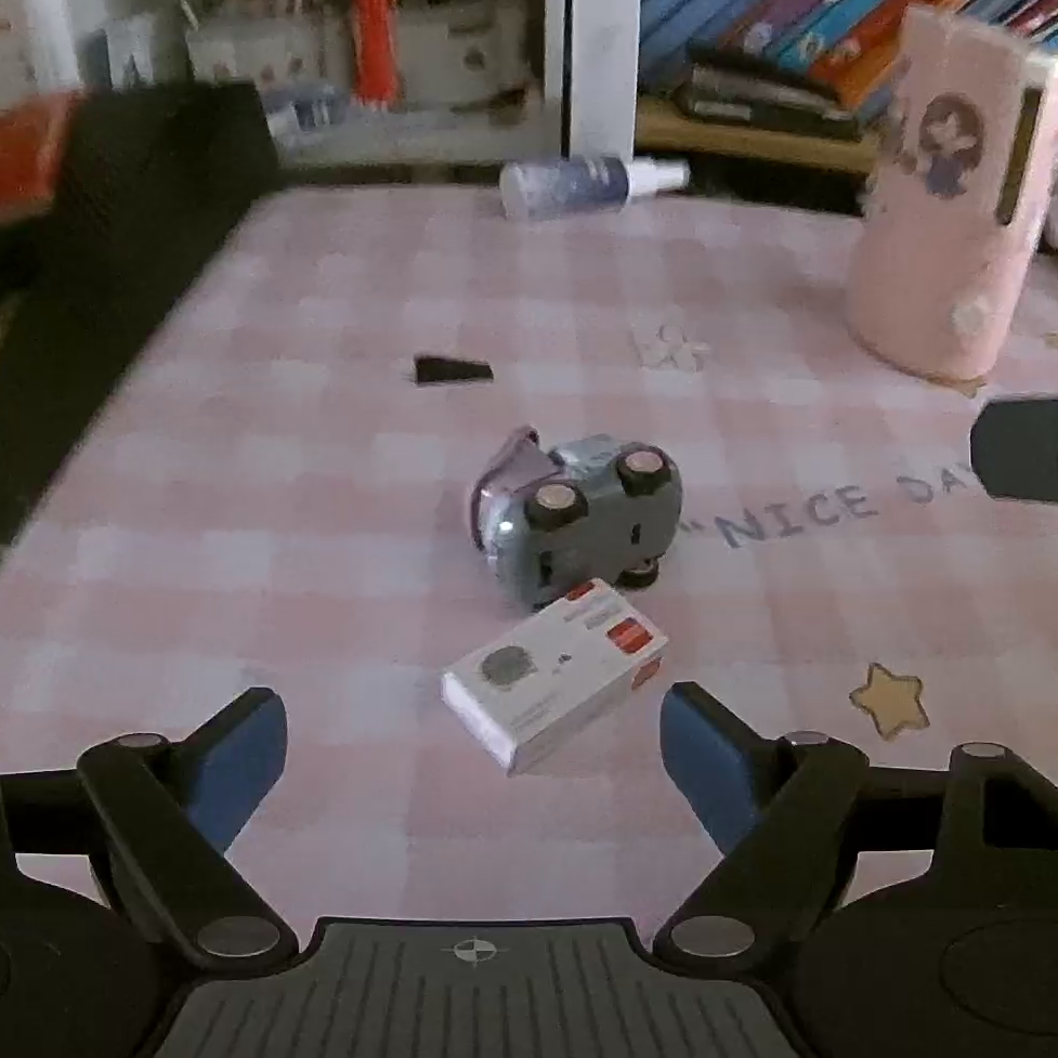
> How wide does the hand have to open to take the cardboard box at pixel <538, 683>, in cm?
3.3 centimeters
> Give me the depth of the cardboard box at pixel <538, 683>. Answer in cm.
21.0 centimeters
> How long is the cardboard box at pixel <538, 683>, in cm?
5.7 centimeters
